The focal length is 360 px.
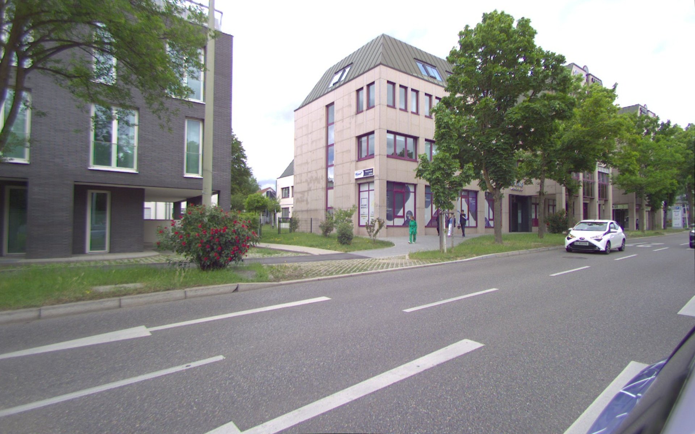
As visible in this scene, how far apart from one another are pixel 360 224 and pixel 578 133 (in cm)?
1415

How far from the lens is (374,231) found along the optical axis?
19967mm

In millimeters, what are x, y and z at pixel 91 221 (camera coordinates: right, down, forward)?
(-11046, 348, 15788)

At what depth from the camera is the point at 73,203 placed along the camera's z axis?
14.1 m

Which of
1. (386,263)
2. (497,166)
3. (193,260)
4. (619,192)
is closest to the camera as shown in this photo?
(193,260)

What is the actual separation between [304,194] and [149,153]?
1685 cm

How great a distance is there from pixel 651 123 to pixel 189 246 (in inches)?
1938

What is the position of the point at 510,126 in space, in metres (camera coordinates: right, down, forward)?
(9.46, -4.71, 20.27)

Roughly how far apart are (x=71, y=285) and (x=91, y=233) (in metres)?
11.5

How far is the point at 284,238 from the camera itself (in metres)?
23.7

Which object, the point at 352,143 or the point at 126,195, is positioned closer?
the point at 126,195

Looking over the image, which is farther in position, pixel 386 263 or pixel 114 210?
pixel 114 210

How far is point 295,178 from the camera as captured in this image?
3315cm

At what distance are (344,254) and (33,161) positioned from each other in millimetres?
12279

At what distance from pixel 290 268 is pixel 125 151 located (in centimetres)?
1017

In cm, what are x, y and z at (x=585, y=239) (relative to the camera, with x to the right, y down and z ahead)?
(1061, 111, 1569)

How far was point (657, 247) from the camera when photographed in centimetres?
1778

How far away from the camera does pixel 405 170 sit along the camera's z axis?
2492cm

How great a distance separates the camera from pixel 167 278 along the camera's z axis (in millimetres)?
7110

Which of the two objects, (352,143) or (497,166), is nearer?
(497,166)

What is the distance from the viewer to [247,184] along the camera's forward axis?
59566 mm

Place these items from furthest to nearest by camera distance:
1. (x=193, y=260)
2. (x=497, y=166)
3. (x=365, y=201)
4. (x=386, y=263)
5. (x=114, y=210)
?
1. (x=365, y=201)
2. (x=497, y=166)
3. (x=114, y=210)
4. (x=386, y=263)
5. (x=193, y=260)

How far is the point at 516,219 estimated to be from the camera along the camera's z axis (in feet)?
115
